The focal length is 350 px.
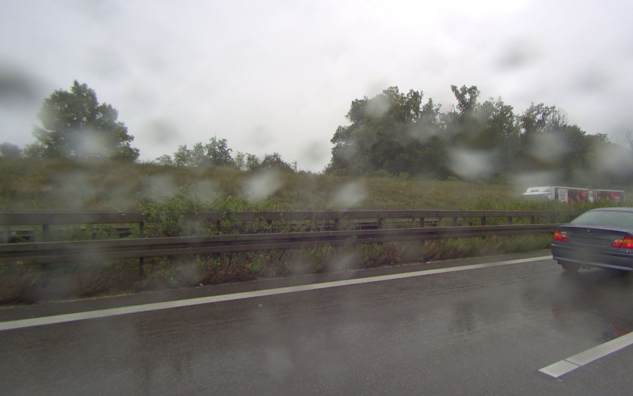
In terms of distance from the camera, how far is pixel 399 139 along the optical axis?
6993 cm

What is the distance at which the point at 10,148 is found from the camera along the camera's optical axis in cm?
3161

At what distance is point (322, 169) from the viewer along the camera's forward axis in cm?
4703

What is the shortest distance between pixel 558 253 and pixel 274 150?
59.6m

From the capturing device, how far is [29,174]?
92.4ft

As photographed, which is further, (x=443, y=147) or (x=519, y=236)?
(x=443, y=147)

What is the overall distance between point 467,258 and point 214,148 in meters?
61.3

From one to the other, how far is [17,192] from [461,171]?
6482 cm

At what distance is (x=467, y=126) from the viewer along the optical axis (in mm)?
76149

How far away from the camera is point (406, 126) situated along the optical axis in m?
62.2

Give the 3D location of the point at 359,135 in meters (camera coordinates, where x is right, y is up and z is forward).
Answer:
(8.72, 12.05, 70.01)

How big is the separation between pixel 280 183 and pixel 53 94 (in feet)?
95.0

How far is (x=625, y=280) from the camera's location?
19.4ft

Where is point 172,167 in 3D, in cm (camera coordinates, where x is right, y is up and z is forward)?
(-1430, 294, 3540)

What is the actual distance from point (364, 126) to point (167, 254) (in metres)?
65.3

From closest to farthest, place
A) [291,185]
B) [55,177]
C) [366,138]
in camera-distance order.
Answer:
[55,177], [291,185], [366,138]

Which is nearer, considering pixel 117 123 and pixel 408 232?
pixel 408 232

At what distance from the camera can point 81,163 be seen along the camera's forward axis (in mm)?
31795

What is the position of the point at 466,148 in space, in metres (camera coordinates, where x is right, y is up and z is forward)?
(32.77, 10.40, 75.27)

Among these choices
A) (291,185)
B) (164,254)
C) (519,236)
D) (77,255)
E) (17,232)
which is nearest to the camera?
(77,255)

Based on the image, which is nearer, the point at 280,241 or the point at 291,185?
the point at 280,241

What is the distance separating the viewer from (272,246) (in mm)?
7012

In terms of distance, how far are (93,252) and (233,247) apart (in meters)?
2.15
